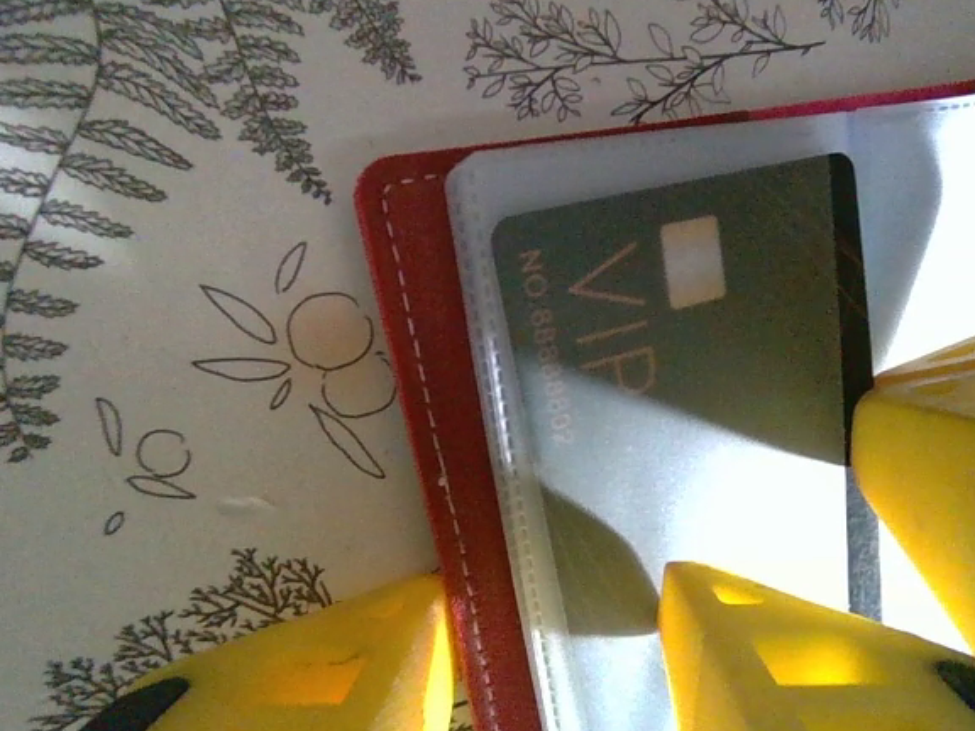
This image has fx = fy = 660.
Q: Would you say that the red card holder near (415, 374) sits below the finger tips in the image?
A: no
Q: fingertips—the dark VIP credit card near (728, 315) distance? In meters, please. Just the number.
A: 0.05
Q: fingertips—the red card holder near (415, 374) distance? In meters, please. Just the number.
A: 0.04
